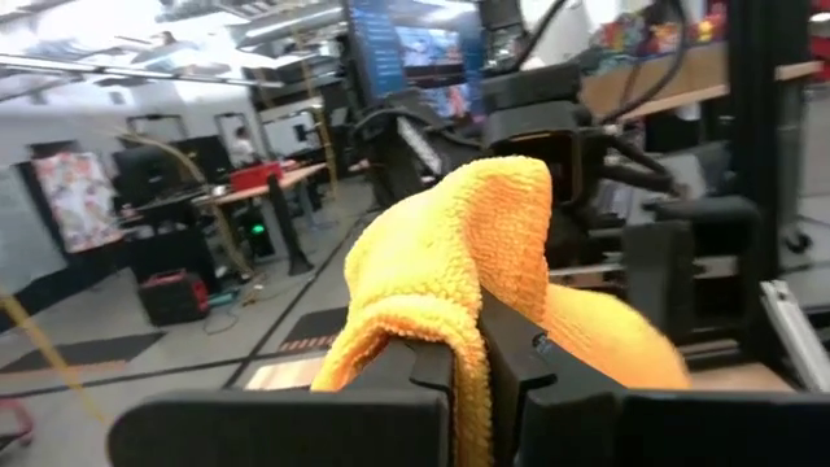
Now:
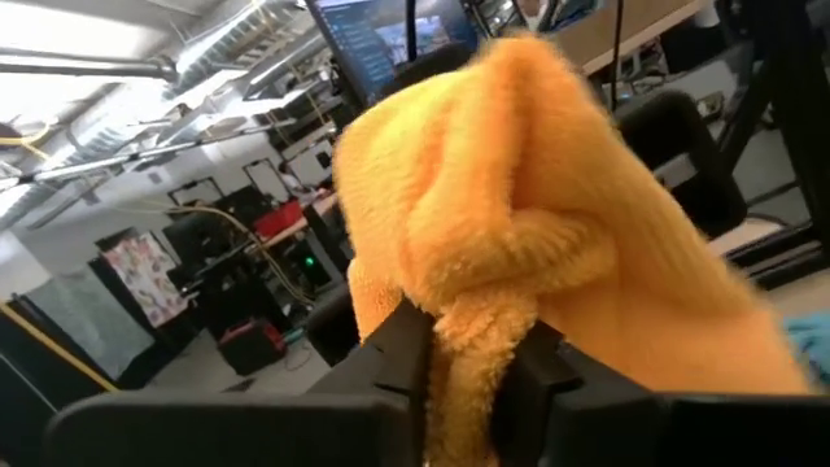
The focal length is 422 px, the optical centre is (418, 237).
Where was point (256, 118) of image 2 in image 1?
[242, 71]
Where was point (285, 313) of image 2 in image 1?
[218, 274]
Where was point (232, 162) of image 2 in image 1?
[205, 107]
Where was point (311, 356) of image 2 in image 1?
[236, 324]
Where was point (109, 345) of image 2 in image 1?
[13, 258]
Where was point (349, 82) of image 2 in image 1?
[356, 68]
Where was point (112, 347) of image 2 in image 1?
[16, 260]
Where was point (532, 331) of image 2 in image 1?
on the gripper
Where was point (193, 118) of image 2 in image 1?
[176, 50]
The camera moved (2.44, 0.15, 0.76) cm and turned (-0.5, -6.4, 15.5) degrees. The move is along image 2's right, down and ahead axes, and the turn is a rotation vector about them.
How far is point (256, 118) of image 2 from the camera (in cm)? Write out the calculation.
Match in image 1: (242, 71)
Lens distortion: small
Without the rotation = (242, 71) rotated by (0.5, 6.4, -15.5) degrees = (258, 119)
Shift in x = 258 - 256 = 2 px, too small to triangulate
Depth: about 533.4 cm
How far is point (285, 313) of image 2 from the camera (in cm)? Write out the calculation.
Match in image 1: (218, 274)
Lens distortion: small
Without the rotation = (218, 274) rotated by (0.5, 6.4, -15.5) degrees = (288, 312)
Shift in x = 288 - 285 = 3 px, too small to triangulate
Depth: about 413.4 cm
